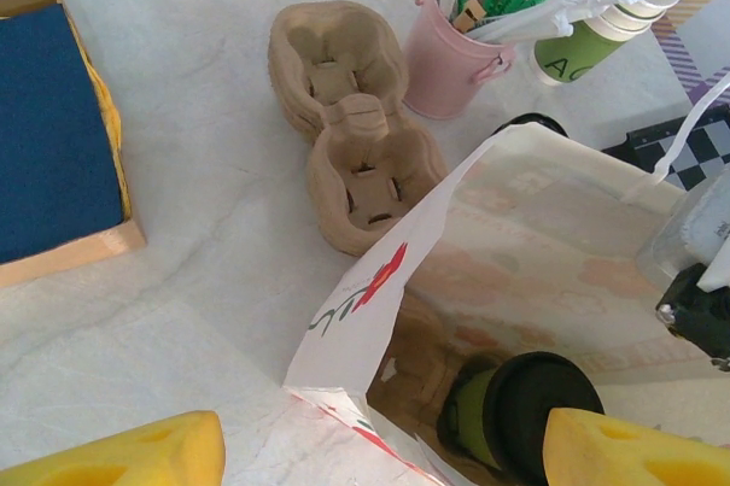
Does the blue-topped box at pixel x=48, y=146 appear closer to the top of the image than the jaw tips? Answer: yes
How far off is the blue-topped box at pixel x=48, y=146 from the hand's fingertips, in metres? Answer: 0.373 m
